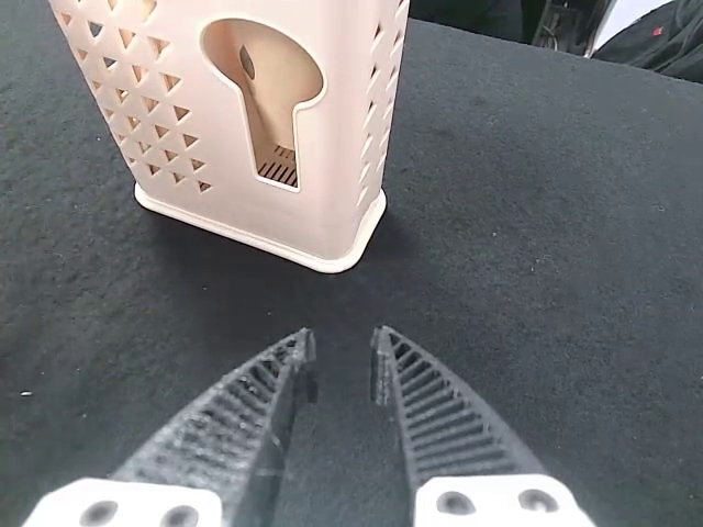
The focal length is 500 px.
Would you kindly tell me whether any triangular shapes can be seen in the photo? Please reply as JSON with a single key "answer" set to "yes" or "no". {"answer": "yes"}
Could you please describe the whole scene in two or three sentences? A pale pink plastic holder with triangular holes and a keyhole-shaped opening stands on a dark, textured surface. Two ridged gripper fingers with white bases reach in from the bottom of the photo. Some dark items, possibly fabric, are partly visible in the background at the top right.
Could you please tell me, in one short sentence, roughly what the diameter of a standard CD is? A standard CD is about 12 centimetres in diameter.
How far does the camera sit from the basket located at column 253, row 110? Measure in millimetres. 225
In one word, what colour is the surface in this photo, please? Black
